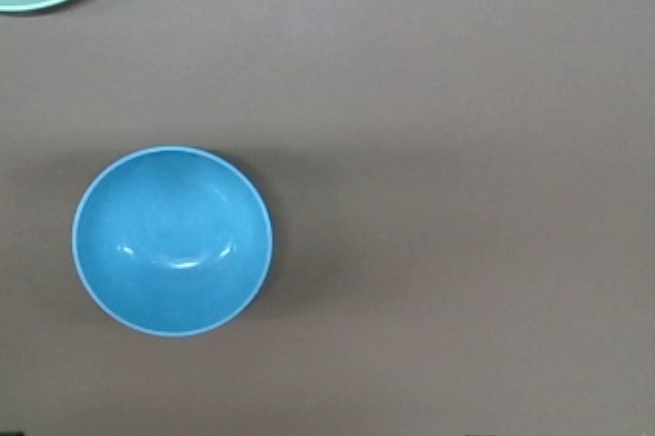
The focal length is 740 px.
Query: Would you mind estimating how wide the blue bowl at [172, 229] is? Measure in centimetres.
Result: Roughly 13.5 cm.
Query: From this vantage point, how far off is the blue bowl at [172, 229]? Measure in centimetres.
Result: Roughly 54.2 cm.
